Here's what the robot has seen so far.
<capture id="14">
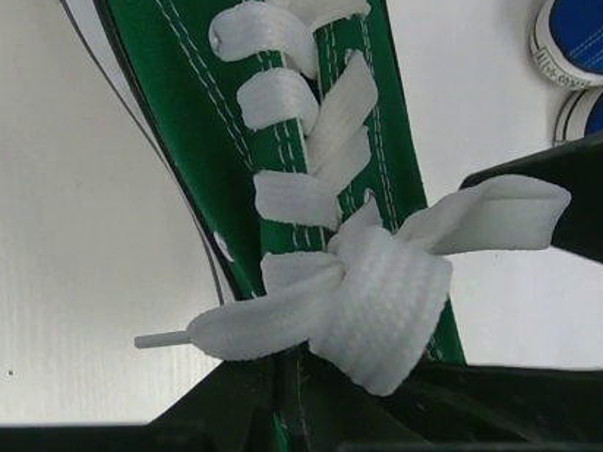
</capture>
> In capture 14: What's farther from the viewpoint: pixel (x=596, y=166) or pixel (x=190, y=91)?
Pixel (x=596, y=166).
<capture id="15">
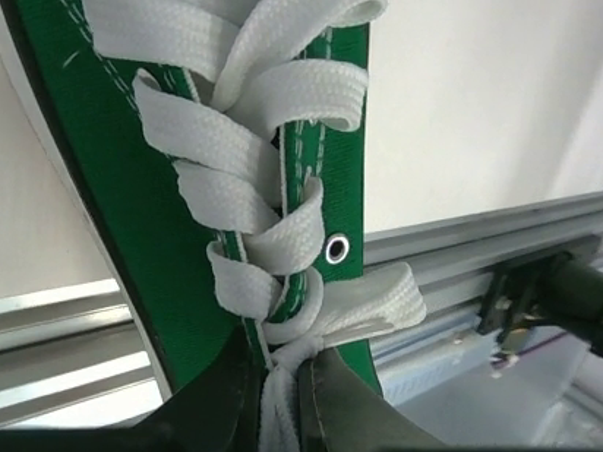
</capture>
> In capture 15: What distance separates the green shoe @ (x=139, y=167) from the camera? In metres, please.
0.134 meters.
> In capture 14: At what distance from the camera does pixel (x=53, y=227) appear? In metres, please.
0.256 meters.
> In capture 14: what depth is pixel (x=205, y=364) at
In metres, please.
0.295 meters.
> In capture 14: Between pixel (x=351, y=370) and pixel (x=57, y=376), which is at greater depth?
Pixel (x=57, y=376).
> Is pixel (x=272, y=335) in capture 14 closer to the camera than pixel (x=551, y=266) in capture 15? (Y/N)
Y.
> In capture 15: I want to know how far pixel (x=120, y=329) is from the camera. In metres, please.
0.242 meters.
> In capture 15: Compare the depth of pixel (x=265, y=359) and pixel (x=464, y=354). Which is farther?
Pixel (x=464, y=354).
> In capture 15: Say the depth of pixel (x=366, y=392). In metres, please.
0.091 meters.
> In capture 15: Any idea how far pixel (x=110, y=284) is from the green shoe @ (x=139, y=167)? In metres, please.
0.107 meters.
